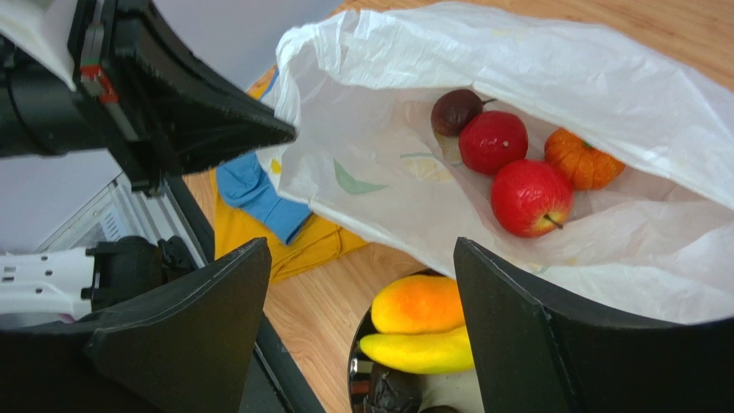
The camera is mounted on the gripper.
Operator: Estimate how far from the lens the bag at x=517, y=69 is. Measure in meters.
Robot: 0.241 m
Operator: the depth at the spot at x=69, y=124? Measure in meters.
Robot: 0.189 m
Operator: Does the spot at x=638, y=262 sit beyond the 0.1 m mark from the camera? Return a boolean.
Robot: true
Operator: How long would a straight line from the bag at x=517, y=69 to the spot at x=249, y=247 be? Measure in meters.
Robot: 0.207 m
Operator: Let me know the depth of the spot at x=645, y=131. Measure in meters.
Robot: 0.226 m
